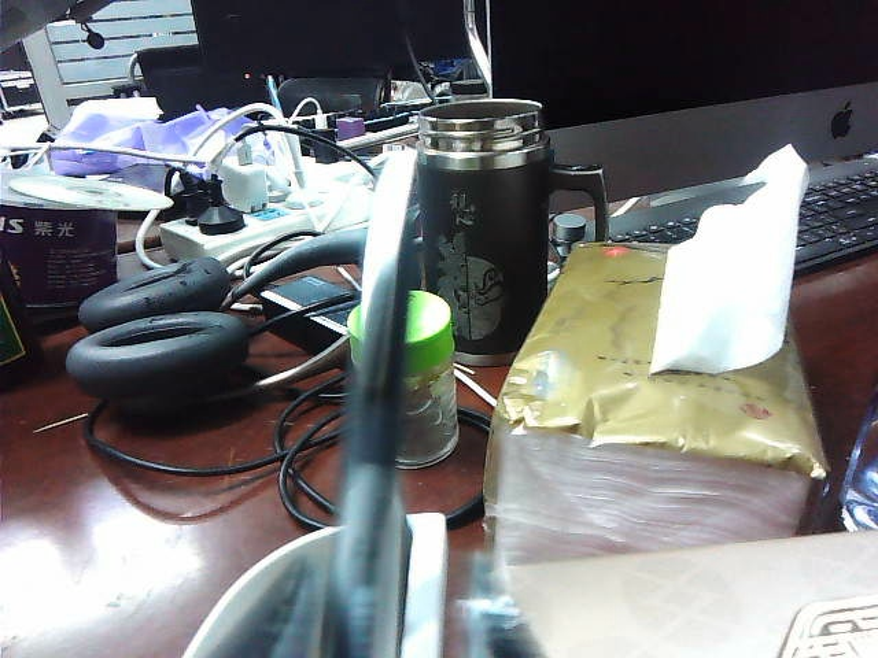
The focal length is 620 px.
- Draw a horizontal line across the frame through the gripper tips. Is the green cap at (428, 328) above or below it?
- The green cap at (428, 328) appears above the gripper tips in the frame.
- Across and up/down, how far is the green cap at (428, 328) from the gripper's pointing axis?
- In the end effector's frame, pointing the fingers straight at the green cap at (428, 328) calls for a shift of 0.3 cm left and 7.1 cm down.
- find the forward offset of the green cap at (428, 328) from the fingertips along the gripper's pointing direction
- The fingertips would draw level with the green cap at (428, 328) after a forward move of 18.5 cm.
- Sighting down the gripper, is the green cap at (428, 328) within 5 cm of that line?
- Nope
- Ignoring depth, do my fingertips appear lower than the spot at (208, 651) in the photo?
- Nope.
